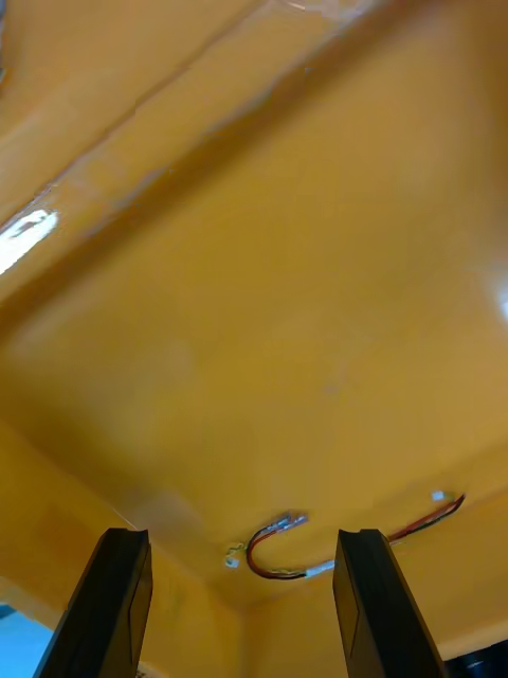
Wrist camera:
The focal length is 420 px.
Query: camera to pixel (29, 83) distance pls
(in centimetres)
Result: 15.6
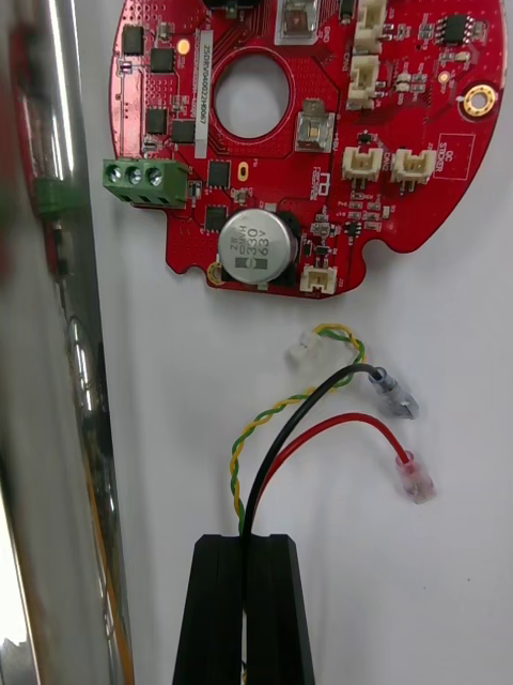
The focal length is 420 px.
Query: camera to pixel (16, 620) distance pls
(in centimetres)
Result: 11.0
